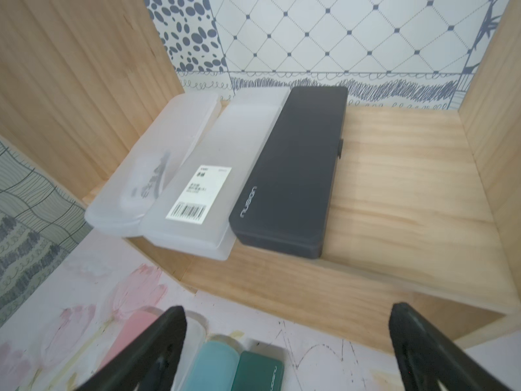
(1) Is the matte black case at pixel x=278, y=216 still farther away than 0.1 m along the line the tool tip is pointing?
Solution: no
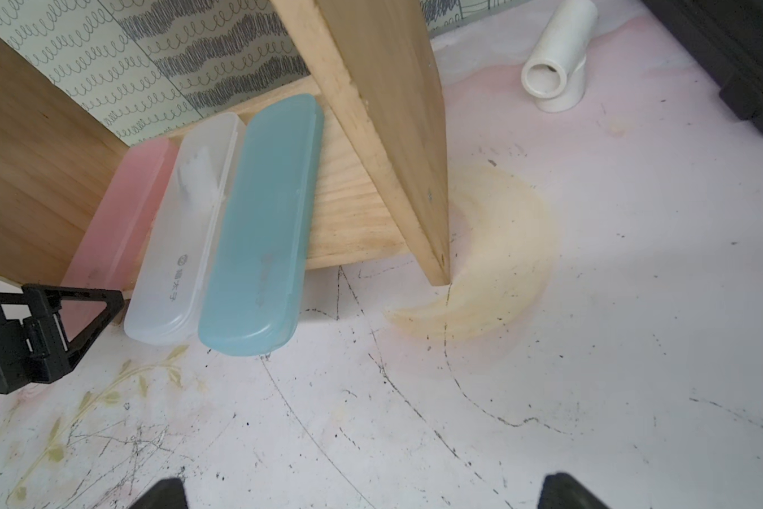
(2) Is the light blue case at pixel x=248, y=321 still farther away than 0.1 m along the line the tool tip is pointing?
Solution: yes
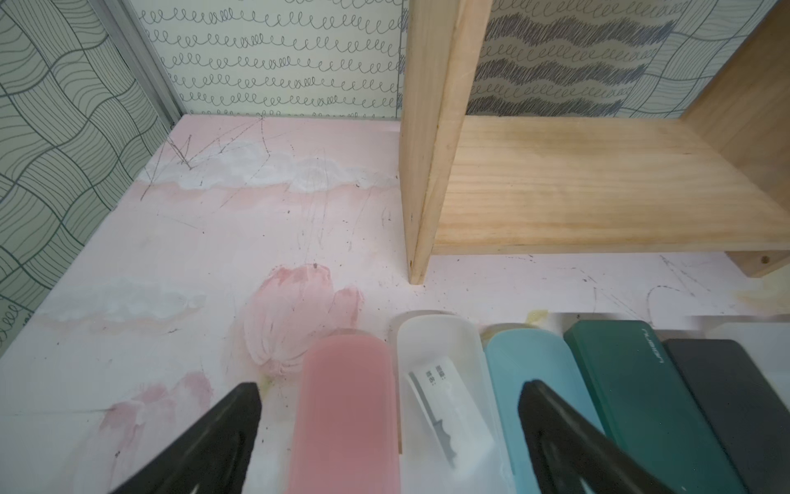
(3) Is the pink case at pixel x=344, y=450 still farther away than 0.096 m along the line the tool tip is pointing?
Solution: no
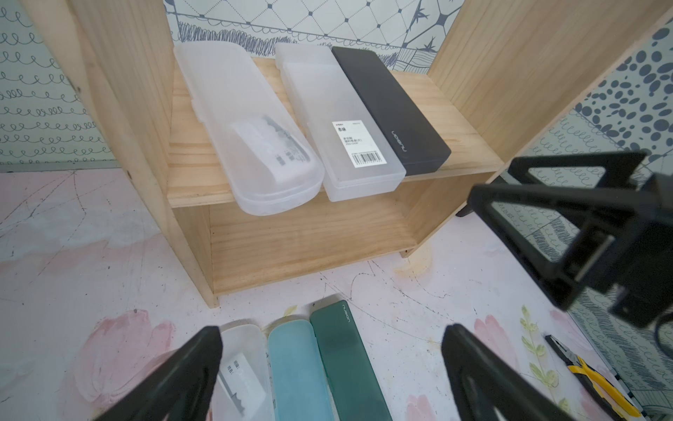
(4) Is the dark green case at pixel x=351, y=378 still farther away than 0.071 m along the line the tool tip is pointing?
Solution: yes
